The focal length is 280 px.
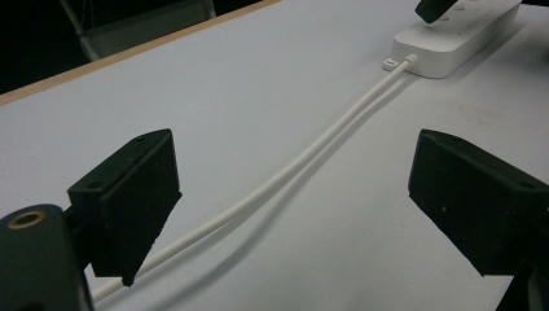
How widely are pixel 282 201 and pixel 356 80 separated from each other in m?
0.18

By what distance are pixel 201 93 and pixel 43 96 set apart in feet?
0.75

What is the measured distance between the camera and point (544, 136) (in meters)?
0.23

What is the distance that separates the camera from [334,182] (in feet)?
0.71

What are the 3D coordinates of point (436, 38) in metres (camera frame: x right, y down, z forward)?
(0.179, -0.130, 0.308)

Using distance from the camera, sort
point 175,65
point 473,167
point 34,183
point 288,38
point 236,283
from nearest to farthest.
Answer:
point 473,167 → point 236,283 → point 34,183 → point 175,65 → point 288,38

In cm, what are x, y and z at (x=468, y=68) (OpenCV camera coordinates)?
(21.8, -9.9, 31.5)

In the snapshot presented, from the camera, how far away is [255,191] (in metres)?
0.20

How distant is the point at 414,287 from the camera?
0.507 ft

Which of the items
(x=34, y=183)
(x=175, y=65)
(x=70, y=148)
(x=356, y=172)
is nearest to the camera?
(x=356, y=172)

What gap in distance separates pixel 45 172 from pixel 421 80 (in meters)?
0.39

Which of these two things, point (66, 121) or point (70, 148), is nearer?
point (70, 148)

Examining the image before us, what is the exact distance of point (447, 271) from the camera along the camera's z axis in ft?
0.52

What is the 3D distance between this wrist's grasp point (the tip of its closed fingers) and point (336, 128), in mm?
139

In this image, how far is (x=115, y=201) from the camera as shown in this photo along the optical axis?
65 mm

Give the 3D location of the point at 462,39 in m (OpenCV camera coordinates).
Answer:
(0.202, -0.125, 0.300)

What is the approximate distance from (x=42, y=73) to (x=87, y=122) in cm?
139.8

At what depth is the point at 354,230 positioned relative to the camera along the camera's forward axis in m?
0.18

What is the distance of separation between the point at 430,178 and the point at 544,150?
0.664ft

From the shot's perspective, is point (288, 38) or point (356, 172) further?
point (288, 38)

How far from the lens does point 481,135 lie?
235 mm

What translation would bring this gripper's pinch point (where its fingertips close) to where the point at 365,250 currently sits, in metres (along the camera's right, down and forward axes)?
(0.046, 0.057, 0.062)

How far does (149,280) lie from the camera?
0.17 meters

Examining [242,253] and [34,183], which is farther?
[34,183]

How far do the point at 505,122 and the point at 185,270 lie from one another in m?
0.29

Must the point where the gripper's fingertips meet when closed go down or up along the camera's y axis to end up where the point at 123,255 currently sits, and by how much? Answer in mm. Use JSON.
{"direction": "down", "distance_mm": 23}

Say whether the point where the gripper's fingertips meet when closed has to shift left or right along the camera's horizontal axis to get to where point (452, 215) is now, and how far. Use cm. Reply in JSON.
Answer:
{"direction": "right", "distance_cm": 4.2}
